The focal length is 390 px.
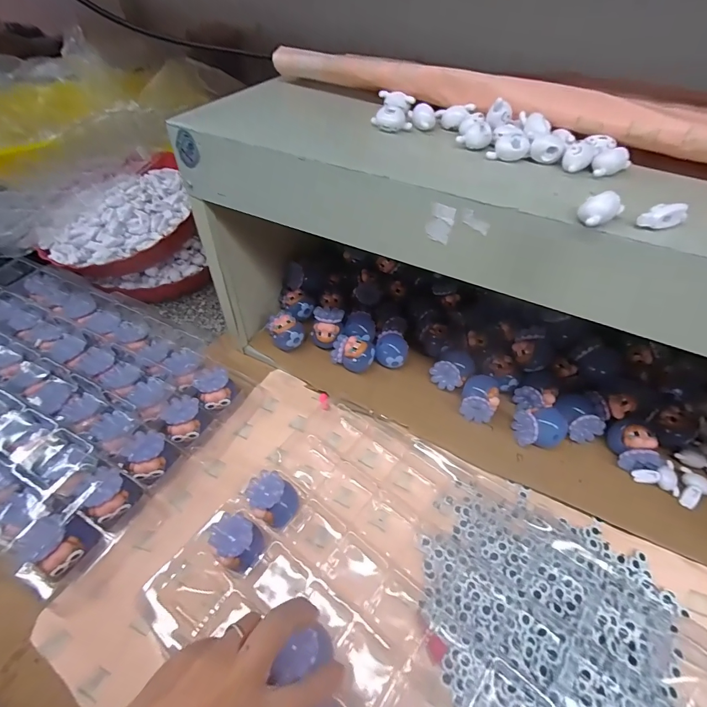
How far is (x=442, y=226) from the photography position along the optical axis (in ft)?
0.860

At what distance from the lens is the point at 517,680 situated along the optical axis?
0.294m

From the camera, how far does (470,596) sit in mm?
330

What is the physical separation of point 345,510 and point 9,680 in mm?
288

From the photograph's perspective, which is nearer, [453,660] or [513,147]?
[513,147]

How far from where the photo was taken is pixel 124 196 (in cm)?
51.6

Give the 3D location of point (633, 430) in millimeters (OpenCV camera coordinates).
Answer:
(289, 79, 398)

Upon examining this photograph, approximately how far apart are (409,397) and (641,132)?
317mm

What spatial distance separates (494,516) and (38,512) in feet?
1.330

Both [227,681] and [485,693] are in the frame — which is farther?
[485,693]

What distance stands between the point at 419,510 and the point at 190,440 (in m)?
0.246

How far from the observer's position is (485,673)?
299 millimetres

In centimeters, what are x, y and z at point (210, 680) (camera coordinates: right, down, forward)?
(-8.0, 18.4, 21.8)

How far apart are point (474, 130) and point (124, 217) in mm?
441

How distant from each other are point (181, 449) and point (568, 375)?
434 millimetres

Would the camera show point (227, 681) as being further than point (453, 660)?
No

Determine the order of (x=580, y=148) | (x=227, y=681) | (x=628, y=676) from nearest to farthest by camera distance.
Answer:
(x=227, y=681) → (x=580, y=148) → (x=628, y=676)

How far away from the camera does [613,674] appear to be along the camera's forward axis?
29.1 cm

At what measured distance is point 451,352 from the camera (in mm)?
480

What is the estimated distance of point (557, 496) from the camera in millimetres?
401

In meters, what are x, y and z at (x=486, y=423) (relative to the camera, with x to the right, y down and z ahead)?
(0.151, 0.080, 0.438)

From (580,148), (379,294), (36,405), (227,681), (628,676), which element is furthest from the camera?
(379,294)

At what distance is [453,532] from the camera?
0.372 meters
